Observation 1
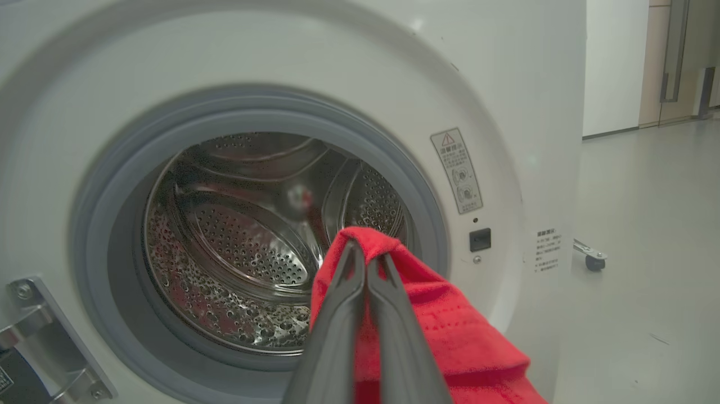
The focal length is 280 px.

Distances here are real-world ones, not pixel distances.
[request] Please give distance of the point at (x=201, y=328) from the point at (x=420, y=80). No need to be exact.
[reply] Approx. 36 cm.
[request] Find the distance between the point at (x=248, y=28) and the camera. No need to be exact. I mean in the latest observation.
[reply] Approx. 18 cm.
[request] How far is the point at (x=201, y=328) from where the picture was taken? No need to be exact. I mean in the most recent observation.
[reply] Approx. 33 cm.
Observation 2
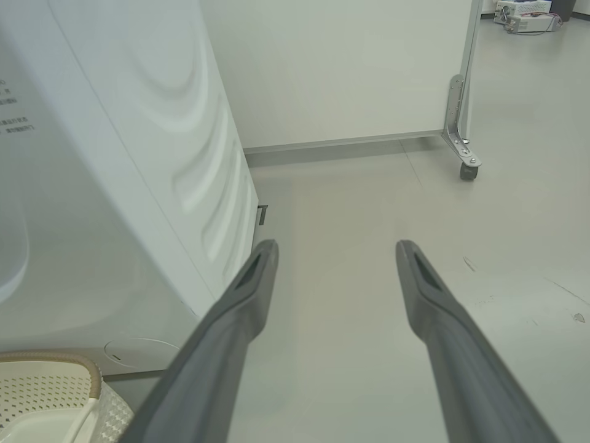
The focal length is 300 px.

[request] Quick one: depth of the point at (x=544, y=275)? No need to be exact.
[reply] Approx. 54 cm.
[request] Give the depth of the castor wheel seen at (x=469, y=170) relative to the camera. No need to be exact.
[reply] Approx. 77 cm.
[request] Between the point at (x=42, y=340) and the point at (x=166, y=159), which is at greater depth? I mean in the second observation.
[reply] The point at (x=42, y=340).
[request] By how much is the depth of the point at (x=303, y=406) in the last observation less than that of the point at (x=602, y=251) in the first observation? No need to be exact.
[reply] 51 cm.
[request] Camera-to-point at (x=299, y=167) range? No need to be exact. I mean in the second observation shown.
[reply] Approx. 95 cm.
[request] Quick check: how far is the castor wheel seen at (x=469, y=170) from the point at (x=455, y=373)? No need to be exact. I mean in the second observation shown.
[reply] Approx. 86 cm.
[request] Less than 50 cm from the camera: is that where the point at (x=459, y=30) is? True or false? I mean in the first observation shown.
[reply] True.
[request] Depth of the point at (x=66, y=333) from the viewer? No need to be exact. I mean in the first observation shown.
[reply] Approx. 22 cm.
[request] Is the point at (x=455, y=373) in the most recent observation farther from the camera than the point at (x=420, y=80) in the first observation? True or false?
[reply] False.
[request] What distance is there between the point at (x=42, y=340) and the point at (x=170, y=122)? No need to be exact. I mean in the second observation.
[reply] Approx. 33 cm.
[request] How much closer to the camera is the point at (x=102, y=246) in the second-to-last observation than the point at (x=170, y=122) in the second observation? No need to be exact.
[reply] 17 cm.
